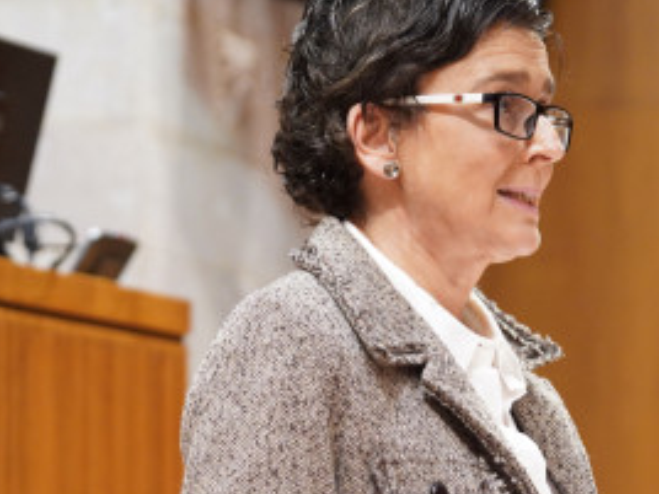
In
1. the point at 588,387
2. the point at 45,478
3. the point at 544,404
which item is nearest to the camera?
the point at 544,404

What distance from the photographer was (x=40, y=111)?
7.12 metres

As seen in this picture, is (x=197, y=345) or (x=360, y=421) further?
(x=197, y=345)

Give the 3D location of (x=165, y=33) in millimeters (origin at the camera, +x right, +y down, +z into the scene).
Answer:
(-347, -454, 8123)

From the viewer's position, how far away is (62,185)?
26.6ft

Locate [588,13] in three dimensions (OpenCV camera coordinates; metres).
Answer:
(0.69, -0.62, 10.13)

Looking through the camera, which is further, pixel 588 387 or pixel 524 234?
pixel 588 387

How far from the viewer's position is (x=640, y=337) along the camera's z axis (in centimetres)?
990

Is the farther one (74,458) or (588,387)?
(588,387)

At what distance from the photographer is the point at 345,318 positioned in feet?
10.5

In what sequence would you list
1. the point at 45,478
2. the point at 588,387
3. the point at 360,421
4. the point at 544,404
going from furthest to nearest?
the point at 588,387
the point at 45,478
the point at 544,404
the point at 360,421

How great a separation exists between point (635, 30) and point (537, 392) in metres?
6.51

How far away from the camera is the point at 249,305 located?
3100mm

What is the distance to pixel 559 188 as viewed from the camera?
10.1 metres

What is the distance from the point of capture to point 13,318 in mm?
5465

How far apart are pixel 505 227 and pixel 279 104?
30 centimetres

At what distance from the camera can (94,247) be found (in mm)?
6437

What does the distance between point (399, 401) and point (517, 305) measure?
7.10 meters

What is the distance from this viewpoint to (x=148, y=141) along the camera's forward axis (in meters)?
7.98

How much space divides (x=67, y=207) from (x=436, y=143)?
4.80 meters

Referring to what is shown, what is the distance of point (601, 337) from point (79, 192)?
229 centimetres

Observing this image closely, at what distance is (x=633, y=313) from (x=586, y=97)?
2.00 ft

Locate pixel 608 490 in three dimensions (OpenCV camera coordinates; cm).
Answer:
(72, 63, 986)
